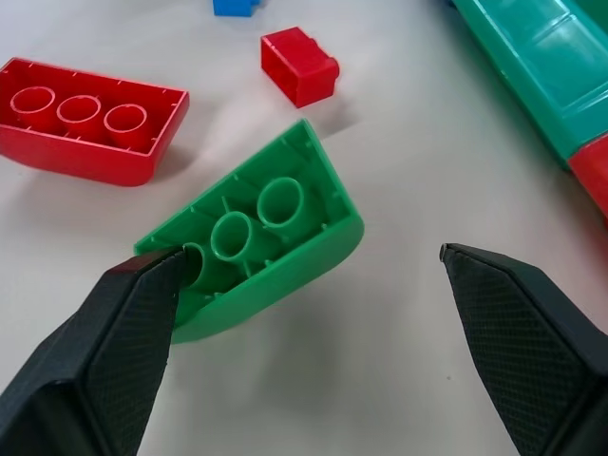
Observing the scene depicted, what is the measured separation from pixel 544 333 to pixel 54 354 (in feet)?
0.26

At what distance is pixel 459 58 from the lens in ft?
0.60

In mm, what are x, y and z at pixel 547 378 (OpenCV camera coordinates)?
(42, 25, 62)

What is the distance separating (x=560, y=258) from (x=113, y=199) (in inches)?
6.23

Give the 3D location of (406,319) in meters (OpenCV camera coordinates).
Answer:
(0.032, 0.028, 0.113)

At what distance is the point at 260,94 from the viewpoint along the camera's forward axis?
0.546ft

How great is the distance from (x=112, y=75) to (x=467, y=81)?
0.16 metres

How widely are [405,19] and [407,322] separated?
0.550 feet

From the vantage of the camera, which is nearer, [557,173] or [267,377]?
[267,377]

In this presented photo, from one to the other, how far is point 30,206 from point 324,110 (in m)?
0.12

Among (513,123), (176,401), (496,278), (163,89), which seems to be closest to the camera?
(496,278)

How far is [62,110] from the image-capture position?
12.0 centimetres

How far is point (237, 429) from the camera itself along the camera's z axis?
9.7cm

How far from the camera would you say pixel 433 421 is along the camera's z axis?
0.10 m

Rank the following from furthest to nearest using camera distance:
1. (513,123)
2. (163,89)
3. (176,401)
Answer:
(513,123) > (163,89) > (176,401)

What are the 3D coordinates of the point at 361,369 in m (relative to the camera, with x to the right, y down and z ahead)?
(0.018, 0.040, 0.106)

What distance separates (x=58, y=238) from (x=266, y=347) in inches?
3.09

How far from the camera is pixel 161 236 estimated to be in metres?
0.11

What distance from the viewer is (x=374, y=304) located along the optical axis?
11.4 centimetres

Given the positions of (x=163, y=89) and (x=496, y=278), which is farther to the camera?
(x=163, y=89)

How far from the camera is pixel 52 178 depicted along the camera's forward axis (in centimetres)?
13.5

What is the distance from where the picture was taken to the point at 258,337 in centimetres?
11.0
